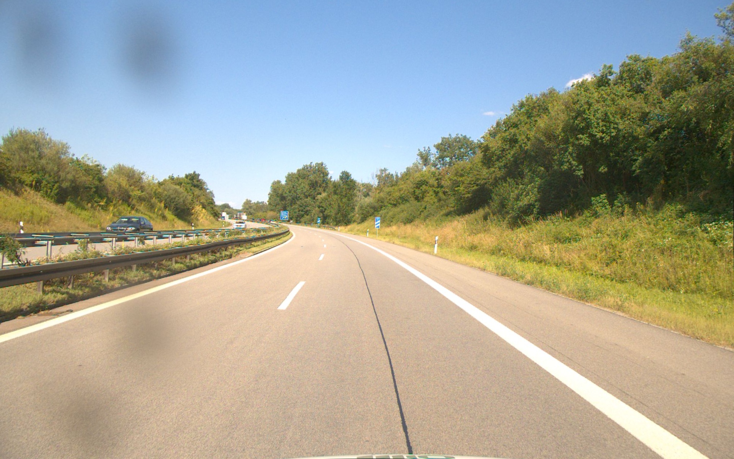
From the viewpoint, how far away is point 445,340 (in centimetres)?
841

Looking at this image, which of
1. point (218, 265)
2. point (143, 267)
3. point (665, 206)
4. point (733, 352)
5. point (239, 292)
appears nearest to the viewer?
point (733, 352)

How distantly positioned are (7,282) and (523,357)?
8.42m

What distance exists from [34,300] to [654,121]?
80.6 feet

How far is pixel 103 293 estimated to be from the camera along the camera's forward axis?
14.3 m

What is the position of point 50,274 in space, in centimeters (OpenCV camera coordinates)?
(-617, 90, 1180)

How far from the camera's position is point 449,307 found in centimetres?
1206

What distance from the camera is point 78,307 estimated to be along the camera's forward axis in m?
12.2

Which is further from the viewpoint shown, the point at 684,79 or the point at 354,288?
the point at 684,79

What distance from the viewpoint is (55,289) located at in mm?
12899

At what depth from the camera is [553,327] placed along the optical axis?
9638 millimetres

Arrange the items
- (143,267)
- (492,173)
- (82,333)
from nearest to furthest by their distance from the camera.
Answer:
(82,333) < (143,267) < (492,173)

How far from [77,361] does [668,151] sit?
2649 centimetres

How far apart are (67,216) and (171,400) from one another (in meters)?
54.1

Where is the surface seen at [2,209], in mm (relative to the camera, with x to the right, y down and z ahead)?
(-26056, -1061, 43385)

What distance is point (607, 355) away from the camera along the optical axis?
7412 mm

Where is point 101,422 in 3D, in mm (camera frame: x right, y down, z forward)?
(-2188, 1507, 4979)

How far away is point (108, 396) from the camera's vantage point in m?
5.68

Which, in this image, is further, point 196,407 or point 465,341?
point 465,341

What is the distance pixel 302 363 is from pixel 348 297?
6619mm

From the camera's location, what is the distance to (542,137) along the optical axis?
114 feet

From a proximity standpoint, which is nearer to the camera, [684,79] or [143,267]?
[143,267]

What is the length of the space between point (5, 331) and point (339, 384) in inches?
245
